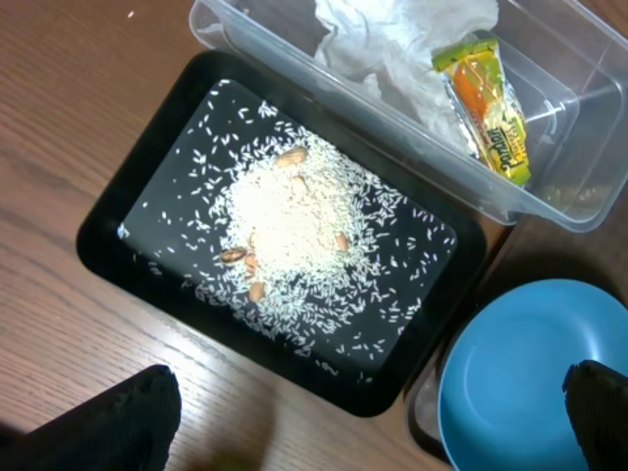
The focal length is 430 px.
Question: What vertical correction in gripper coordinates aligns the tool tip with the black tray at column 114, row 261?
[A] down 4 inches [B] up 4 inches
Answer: [A]

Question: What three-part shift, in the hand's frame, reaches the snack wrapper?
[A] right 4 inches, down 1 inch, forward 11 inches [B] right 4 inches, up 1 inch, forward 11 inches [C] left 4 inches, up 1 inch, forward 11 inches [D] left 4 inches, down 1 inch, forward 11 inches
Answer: [B]

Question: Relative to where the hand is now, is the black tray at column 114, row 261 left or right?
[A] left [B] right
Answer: [A]

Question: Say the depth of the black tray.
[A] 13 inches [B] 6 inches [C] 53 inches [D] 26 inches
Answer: [A]

